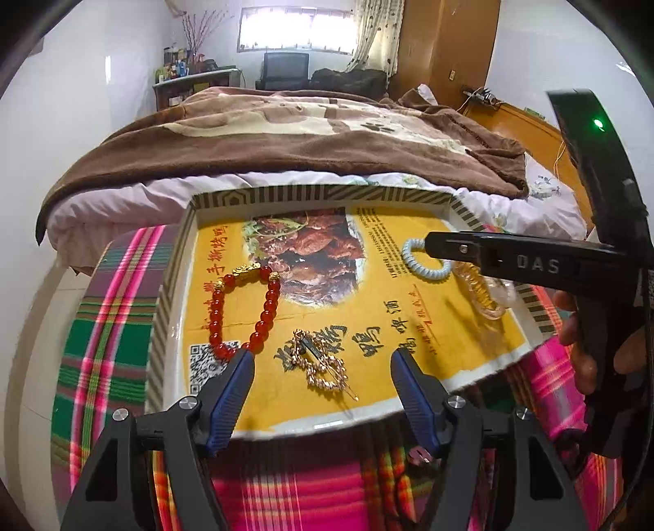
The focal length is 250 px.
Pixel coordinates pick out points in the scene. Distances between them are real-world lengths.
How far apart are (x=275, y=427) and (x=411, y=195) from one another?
29.1 cm

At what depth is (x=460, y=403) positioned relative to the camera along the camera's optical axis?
72 mm

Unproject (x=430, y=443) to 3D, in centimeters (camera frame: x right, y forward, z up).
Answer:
(3.5, 6.5, -5.2)

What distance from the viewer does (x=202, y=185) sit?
1.293ft

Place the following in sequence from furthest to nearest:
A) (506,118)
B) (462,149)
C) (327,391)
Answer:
(506,118) → (462,149) → (327,391)

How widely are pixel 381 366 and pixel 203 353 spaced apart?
0.410 feet

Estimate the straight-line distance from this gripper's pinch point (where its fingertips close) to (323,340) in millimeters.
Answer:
43

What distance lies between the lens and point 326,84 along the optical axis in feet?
5.381

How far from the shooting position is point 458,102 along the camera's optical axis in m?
1.380

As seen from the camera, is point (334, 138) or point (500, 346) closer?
point (500, 346)

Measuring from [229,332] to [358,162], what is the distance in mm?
475

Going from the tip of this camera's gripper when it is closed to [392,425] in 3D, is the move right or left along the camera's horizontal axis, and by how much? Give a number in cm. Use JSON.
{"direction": "right", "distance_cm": 4.5}

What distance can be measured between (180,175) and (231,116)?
14.47 inches

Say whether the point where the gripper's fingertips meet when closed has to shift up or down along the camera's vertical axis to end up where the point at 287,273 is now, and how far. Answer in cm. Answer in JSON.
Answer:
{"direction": "up", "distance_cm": 4.6}

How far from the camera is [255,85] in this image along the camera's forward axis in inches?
68.05

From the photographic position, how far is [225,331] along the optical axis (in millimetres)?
170

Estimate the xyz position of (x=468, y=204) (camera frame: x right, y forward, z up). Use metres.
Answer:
(0.332, 0.487, 0.188)

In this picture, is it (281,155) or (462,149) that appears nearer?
(281,155)

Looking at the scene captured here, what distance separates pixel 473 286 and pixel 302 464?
0.210 m

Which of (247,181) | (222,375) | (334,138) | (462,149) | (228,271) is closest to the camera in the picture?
(222,375)

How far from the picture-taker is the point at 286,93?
4.082ft

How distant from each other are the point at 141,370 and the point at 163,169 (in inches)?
16.89

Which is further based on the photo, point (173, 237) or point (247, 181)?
point (247, 181)

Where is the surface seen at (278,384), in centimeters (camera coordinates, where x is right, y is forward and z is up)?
(-2.9, 15.1, -6.4)

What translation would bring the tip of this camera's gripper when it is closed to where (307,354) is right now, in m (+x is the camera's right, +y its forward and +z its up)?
(-0.011, 0.034, -0.012)

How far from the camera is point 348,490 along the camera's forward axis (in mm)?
112

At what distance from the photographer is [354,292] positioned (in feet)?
0.673
